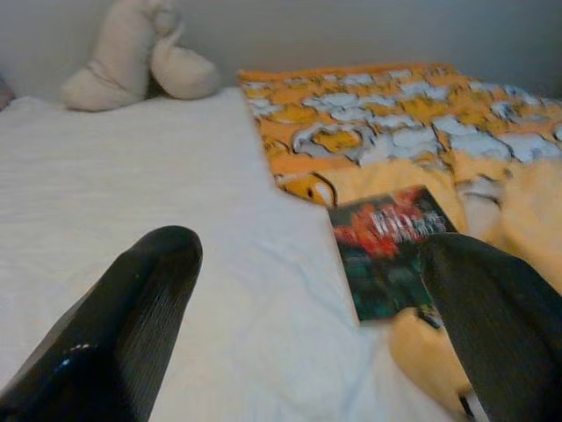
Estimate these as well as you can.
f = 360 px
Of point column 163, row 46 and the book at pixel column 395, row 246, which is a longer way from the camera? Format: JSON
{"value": "point column 163, row 46"}
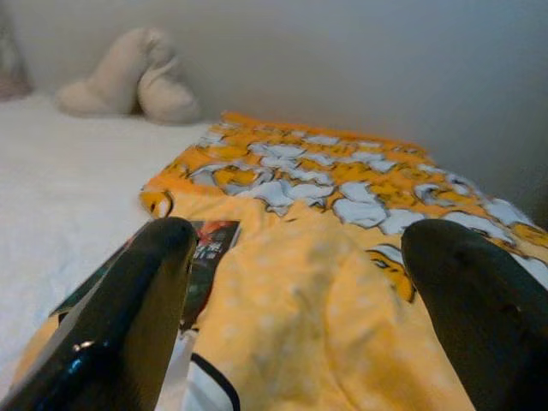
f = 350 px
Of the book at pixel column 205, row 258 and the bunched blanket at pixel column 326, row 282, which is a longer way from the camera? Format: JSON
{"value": "book"}
